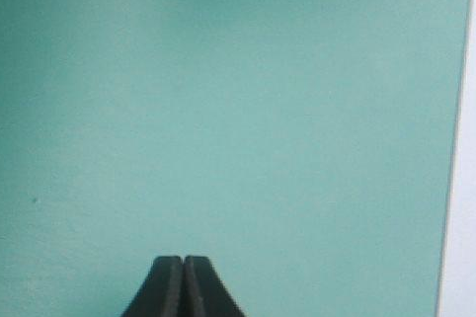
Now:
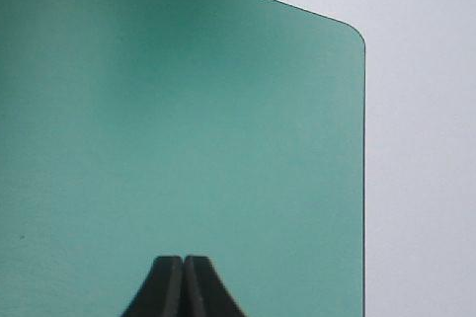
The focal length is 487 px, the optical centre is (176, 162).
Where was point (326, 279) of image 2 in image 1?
[398, 259]
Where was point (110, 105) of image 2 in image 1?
[140, 38]
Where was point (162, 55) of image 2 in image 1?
out of view
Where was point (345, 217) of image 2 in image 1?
[429, 182]
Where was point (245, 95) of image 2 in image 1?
[311, 23]
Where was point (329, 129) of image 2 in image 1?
[418, 68]
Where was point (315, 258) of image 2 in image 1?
[386, 232]
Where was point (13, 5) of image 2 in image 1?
out of view
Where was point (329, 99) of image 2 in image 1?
[421, 27]
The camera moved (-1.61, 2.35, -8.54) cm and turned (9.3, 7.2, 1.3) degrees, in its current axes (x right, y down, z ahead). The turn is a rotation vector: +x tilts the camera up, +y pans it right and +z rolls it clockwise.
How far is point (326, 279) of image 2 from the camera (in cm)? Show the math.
In image 1: (398, 259)
Lens distortion: small
Corrected for the turn = (398, 259) rotated by (-9.3, -7.2, -1.3) degrees = (339, 333)
Disparity in y = 333 - 279 = 54 px
Pixels from centre = 333 - 162 = 171 px
Depth = (focal length * move down - pixels from centre * move ahead) / disparity = (487 * 2.35 - 171 * (-8.54)) / 54 = (1144.45 - (-1460.34)) / 54 = 2604.79 / 54 = 48.2 cm
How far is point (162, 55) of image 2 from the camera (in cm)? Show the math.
In image 1: out of view, so can't triangulate
Depth ~ 55.0 cm
